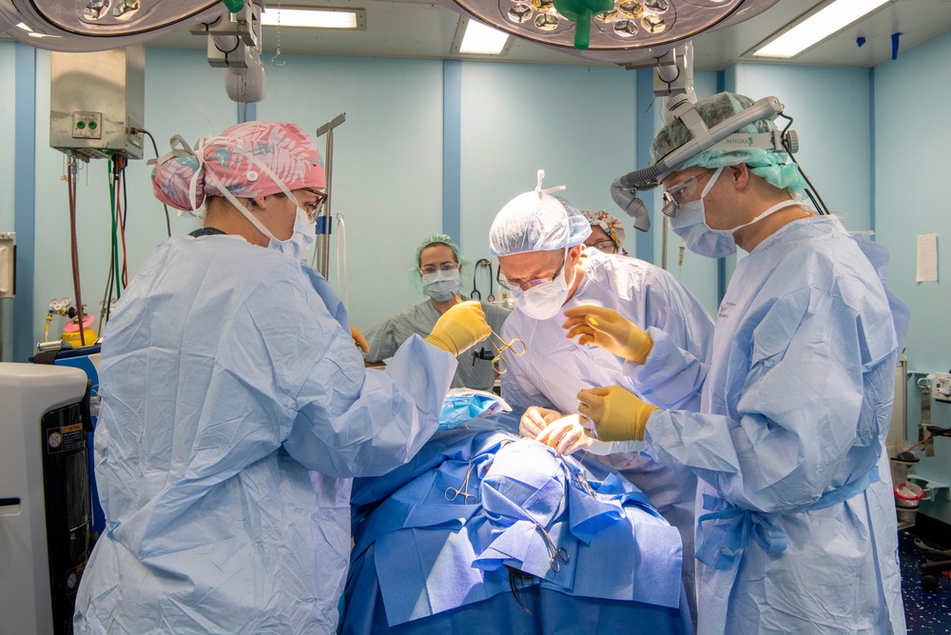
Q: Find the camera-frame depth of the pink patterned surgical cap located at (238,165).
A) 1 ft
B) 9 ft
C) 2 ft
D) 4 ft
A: D
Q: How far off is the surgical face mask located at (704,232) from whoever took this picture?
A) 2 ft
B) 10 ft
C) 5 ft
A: C
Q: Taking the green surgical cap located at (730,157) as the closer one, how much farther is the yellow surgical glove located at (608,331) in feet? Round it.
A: 1 ft
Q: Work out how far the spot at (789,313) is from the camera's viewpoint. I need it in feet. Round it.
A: 4 ft
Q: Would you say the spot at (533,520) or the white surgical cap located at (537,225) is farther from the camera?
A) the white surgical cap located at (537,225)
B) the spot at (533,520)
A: A
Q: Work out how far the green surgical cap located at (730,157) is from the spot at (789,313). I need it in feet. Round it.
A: 1 ft
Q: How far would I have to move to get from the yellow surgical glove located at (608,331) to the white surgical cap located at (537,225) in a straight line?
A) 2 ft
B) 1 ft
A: B
